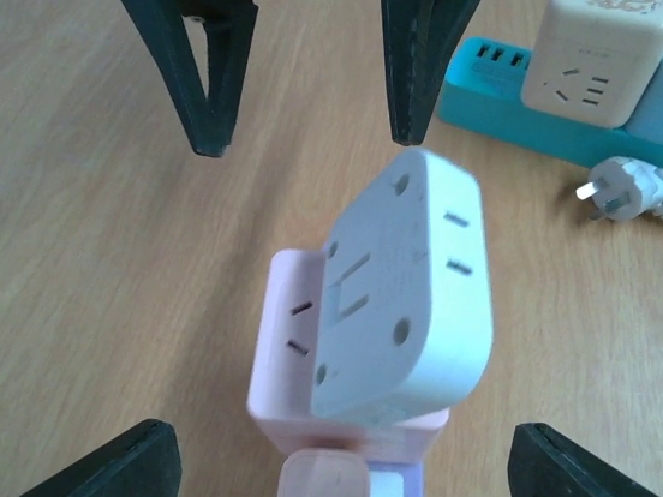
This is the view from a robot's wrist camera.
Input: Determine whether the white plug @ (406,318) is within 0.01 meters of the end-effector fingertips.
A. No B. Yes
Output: A
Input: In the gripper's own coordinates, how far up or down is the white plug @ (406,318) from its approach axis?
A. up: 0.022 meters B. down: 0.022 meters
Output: A
